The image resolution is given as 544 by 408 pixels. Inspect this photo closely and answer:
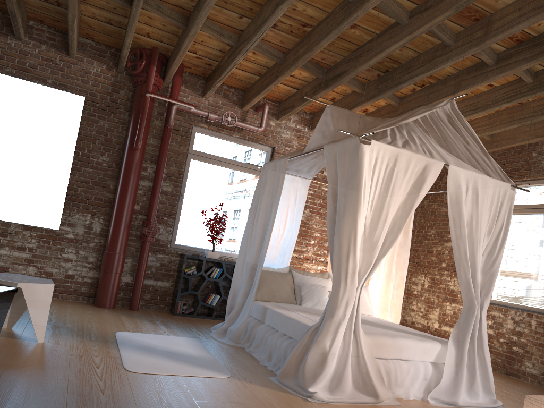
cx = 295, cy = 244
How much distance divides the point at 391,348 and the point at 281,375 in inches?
40.0

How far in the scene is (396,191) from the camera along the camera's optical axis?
3.89 meters

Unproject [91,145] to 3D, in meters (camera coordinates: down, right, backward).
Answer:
(-1.30, -2.68, -6.13)

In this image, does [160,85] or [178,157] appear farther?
[178,157]

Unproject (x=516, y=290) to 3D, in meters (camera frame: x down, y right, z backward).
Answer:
(0.63, 3.05, -6.44)

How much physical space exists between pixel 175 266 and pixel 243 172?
5.68 feet

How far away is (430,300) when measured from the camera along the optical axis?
7794 millimetres

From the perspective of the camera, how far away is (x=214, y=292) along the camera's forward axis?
692 centimetres

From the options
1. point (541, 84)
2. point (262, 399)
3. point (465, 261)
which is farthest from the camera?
point (541, 84)

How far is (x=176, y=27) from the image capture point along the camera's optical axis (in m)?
5.40

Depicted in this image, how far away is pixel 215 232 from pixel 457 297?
3.83 m

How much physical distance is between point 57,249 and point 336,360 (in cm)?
417

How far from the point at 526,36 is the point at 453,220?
6.55 ft

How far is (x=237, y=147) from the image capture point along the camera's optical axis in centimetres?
705

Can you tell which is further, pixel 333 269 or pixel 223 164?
pixel 223 164

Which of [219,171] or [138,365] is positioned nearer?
[138,365]

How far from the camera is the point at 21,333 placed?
13.2 feet

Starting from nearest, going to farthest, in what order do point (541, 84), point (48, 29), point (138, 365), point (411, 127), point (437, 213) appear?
1. point (138, 365)
2. point (411, 127)
3. point (541, 84)
4. point (48, 29)
5. point (437, 213)

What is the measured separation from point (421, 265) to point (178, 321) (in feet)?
14.2

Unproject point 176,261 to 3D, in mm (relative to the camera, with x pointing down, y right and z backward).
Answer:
(243, -1693, -6659)

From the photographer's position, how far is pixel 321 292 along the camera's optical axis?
5.69m

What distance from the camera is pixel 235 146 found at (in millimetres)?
7044

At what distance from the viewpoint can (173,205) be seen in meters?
6.61
